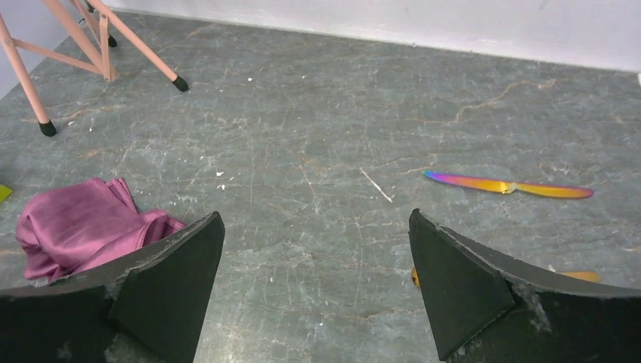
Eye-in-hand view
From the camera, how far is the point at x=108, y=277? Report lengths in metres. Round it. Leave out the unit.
0.08
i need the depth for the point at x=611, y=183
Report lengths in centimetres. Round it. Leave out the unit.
43
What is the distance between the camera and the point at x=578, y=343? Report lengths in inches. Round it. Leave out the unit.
2
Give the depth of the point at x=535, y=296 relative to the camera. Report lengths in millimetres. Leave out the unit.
64
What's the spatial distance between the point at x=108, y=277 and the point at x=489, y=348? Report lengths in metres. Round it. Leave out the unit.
0.09
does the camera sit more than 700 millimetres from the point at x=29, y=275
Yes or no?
No.
